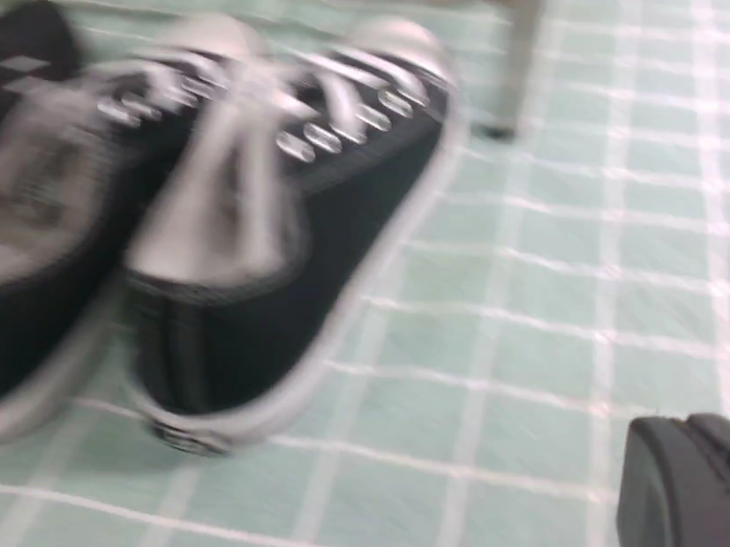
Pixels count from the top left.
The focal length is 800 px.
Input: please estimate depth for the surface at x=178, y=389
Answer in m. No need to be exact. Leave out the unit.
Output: 0.29
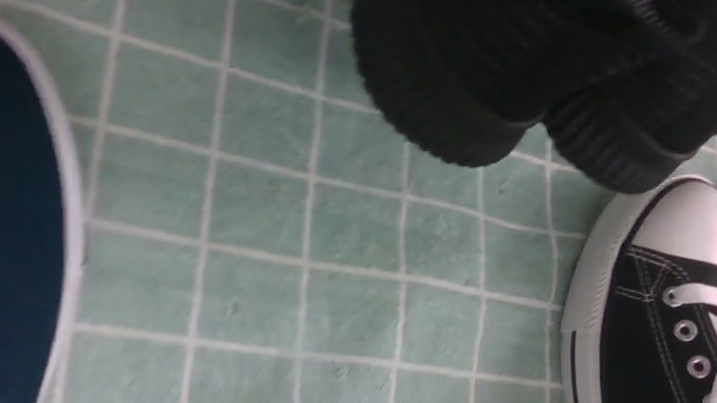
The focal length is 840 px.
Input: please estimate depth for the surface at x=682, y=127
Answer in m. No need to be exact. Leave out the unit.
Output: 0.31
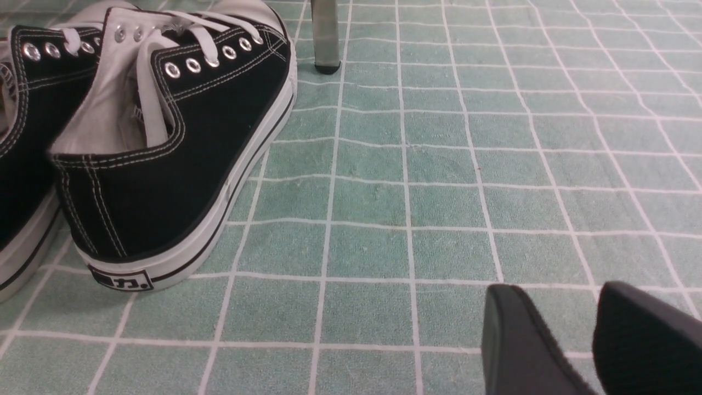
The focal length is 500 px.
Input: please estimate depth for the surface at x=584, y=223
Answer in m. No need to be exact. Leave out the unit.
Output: 0.31
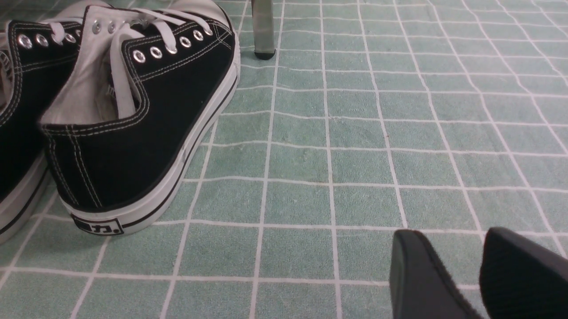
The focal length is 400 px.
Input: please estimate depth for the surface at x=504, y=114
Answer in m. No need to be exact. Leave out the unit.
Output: 0.37
